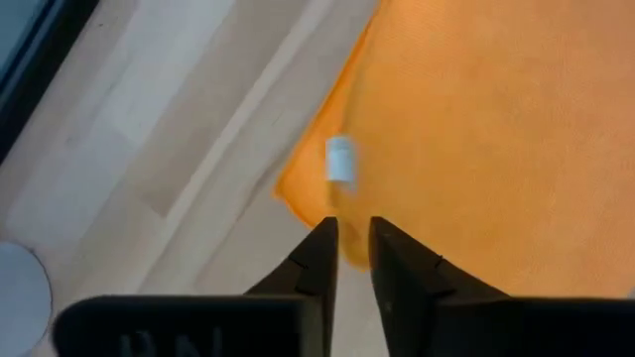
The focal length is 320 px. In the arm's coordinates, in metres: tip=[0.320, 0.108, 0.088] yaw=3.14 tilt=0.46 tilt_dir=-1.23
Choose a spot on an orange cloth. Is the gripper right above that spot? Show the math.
Orange cloth: at (479, 102)
Where the gripper would land: (362, 224)
Offset right in the picture ≈ 0.072 m
Offset up in the picture ≈ 0.073 m
Picture right, in the arm's axes = (cos(yaw), sin(yaw)) = (cos(3.14), sin(3.14)) = (-1.000, 0.002)
Picture up, in the arm's axes = (-sin(yaw), cos(yaw)) = (-0.002, -1.000)
Move = offset right × picture right + offset up × picture up = 0.072 × (-1.000, 0.002) + 0.073 × (-0.002, -1.000) = (-0.072, -0.073) m
Goal = tip + move = (0.320, 0.108) + (-0.072, -0.073) = (0.248, 0.035) m
Distance to move = √((-0.072)² + (-0.073)²) = 0.103 m
Lined up (within 0.02 m)? 0.103 ≥ 0.02, so no
